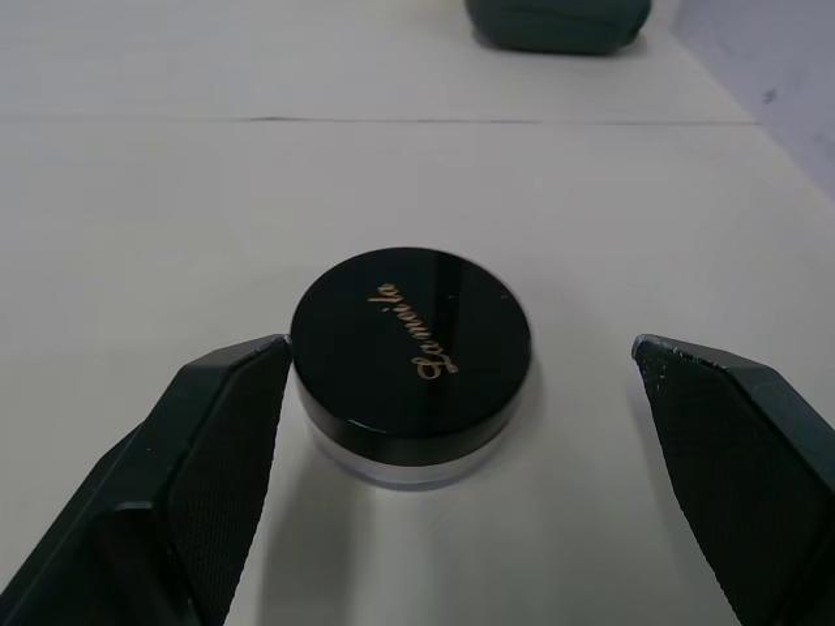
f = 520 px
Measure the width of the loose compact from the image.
1.9 inches

